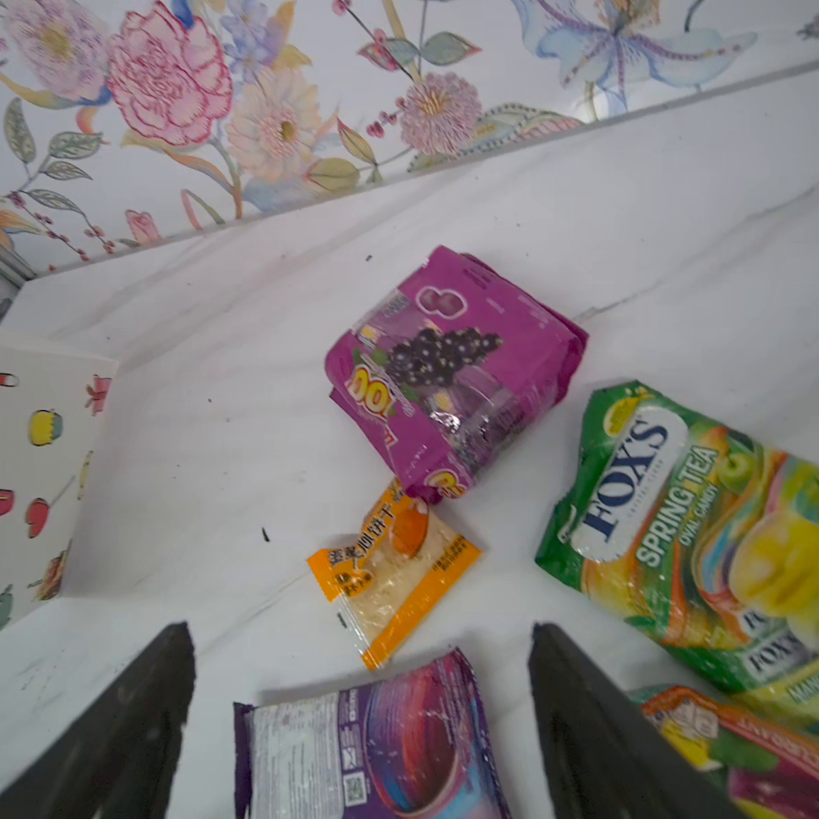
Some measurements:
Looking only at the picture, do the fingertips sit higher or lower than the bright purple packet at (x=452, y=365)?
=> lower
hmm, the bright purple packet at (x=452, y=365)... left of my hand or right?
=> right
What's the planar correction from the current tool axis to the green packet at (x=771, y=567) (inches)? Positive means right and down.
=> (8.1, 3.4)
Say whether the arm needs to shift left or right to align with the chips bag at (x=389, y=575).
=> right
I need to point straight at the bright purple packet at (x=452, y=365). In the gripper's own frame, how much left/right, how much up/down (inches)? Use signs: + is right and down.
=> (2.8, 1.7)
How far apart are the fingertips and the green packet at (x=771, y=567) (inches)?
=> 9.6
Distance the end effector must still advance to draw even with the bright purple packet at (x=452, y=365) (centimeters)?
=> 22.7
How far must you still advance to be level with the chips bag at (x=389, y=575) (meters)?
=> 0.154
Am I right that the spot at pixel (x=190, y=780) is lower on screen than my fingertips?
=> yes
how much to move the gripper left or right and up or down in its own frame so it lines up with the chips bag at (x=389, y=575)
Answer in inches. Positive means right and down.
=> (1.0, 5.9)
